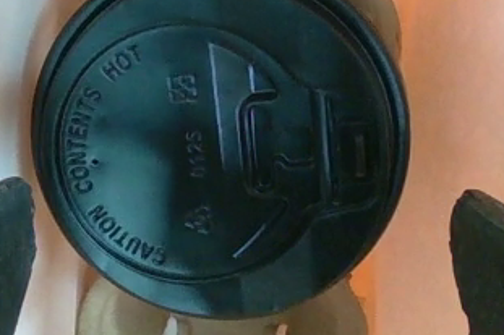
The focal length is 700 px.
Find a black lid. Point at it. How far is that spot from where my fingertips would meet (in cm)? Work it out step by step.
Where the fingertips would meet: pixel (240, 198), depth ≈ 14.9 cm
Black lid: pixel (221, 110), depth ≈ 16.1 cm
Ahead = object depth − fingertip depth = 16.1 − 14.9 = 1.2 cm
Right of the fingertips ≈ -0.5 cm
Down from the fingertips ≈ -1.9 cm
Straight-line distance = √(ahead² + right² + down²) = √(1.2² + (-0.5)² + (-1.9)²) = 2.3 cm
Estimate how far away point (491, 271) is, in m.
0.120
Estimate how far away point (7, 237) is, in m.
0.134
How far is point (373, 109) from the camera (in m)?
0.159
